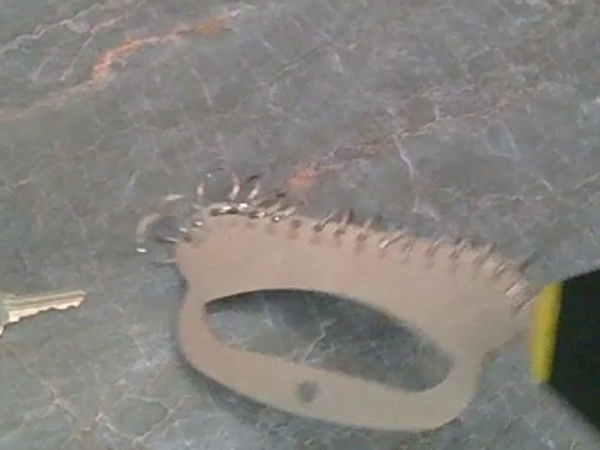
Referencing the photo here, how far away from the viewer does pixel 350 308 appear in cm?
33.0

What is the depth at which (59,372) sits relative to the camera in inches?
11.20

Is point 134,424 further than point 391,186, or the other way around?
point 391,186

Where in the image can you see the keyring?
(341, 270)

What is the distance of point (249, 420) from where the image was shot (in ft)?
0.978

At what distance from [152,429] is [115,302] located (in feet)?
0.178

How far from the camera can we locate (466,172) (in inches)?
14.90

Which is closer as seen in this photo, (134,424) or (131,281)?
(134,424)

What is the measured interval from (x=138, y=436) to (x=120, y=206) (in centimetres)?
10.0

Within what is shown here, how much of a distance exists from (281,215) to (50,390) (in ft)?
0.413

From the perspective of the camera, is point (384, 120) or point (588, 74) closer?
point (384, 120)

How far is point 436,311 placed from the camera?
0.938 feet

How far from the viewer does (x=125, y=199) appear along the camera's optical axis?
0.320 m

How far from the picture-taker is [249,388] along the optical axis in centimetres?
30.3

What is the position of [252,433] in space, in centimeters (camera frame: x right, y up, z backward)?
(-2.0, -8.5, -29.7)

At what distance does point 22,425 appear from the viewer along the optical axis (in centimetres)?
27.4

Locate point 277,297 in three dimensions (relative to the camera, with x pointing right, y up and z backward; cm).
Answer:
(-1.0, -3.2, -32.3)

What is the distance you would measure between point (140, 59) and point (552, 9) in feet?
0.887
